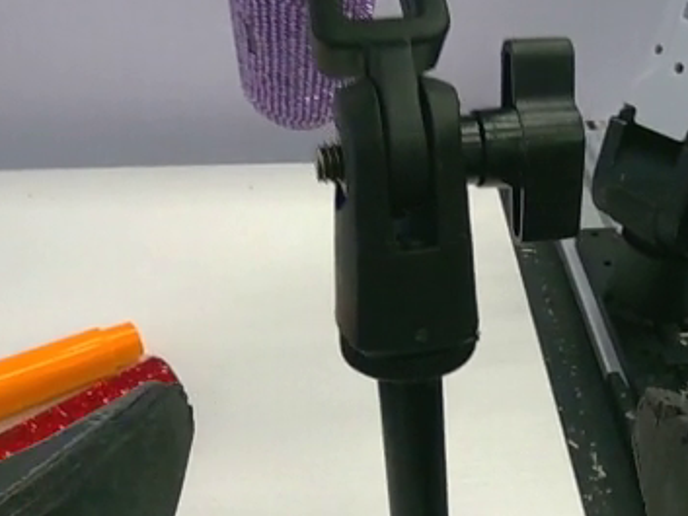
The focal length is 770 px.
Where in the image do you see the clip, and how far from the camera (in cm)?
[408,207], 10.7 cm

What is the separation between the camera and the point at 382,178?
0.346 feet

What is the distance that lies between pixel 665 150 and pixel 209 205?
392mm

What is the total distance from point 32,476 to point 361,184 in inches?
2.21

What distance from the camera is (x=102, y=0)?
0.725 metres

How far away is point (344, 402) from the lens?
18.72 inches

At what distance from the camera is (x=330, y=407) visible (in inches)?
18.56

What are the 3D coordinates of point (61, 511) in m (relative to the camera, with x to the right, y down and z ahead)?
(-0.035, 0.032, 0.098)

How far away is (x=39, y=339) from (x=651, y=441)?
1.598 ft

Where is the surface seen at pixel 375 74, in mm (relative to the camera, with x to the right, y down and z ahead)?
(4, -25, 106)

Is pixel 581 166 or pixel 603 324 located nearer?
pixel 581 166

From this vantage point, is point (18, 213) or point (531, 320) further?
point (18, 213)

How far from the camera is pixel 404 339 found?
0.376ft

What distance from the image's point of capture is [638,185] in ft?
1.438

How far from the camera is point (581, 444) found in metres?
0.442

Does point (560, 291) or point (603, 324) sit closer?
point (603, 324)

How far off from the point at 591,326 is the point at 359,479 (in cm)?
20.2

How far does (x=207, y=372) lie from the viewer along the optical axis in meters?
0.505
